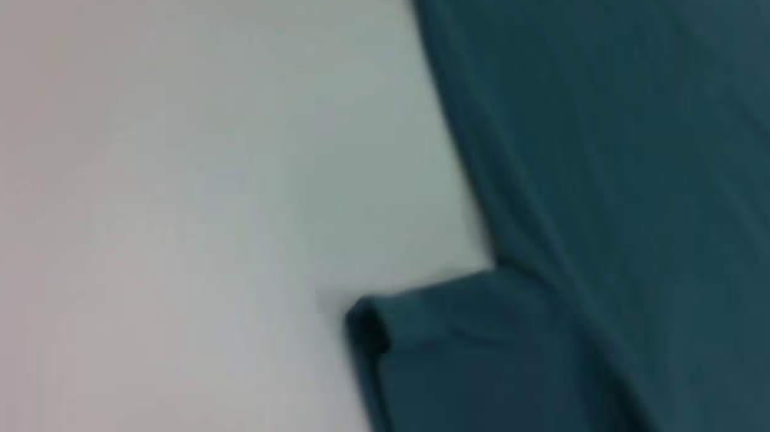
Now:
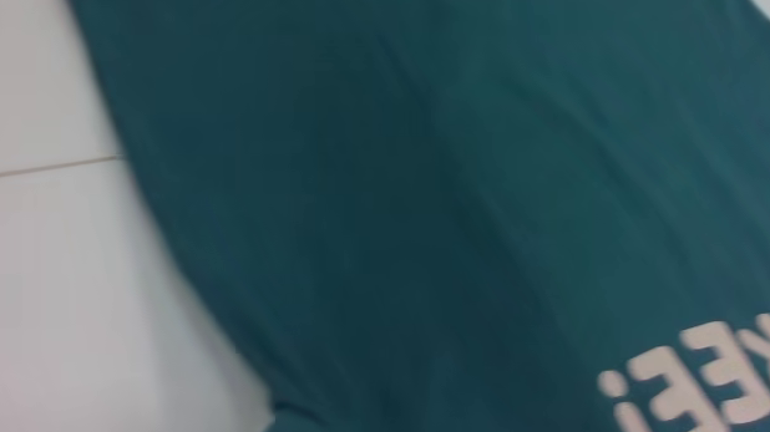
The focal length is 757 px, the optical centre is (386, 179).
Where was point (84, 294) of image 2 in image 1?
[367, 81]
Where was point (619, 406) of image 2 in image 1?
out of view
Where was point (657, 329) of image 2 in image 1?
out of view
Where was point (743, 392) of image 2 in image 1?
out of view
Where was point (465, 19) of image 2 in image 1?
[706, 46]
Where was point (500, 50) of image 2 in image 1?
[736, 82]
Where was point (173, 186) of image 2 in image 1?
[451, 42]
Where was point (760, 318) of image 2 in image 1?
out of view
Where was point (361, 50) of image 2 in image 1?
[617, 25]
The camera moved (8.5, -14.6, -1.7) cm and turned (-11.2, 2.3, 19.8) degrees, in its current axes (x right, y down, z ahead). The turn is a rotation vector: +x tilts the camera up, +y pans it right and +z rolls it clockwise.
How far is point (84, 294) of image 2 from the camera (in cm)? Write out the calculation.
In image 1: (367, 81)
Lens distortion: small
Corrected for the turn = (367, 81) rotated by (11.2, -2.3, -19.8) degrees = (276, -54)
Shift in y = -54 - 294 = -348 px
Pixels from centre = -54 - 179 = -233 px
Depth = (focal length * move down - pixels from centre * move ahead) / shift = (757 * (-14.6) - (-233) * (-1.7)) / (-348) = (-11052.2 - 396.1) / (-348) = -11448.3 / (-348) = 32.9 cm
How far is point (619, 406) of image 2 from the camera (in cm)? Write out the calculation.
In image 1: out of view, so can't triangulate
Depth by eye: about 37.1 cm
